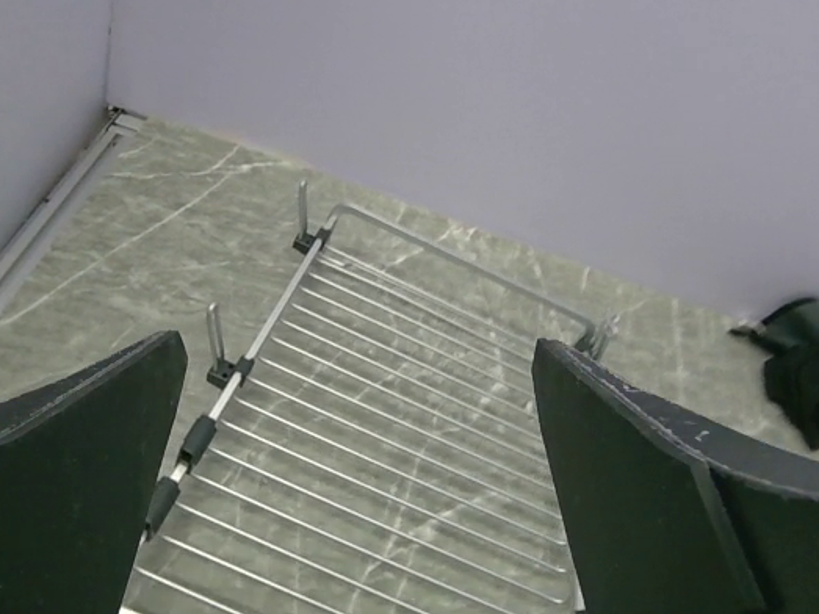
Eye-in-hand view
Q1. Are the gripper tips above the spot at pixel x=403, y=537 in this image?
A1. Yes.

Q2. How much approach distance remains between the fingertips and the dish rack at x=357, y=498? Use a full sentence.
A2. The dish rack at x=357, y=498 lies ahead of the gripper tips, along the gripper axis, by 0.099 meters.

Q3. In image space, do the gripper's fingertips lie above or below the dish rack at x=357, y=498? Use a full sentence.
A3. In the image, the gripper's fingertips are above the dish rack at x=357, y=498.

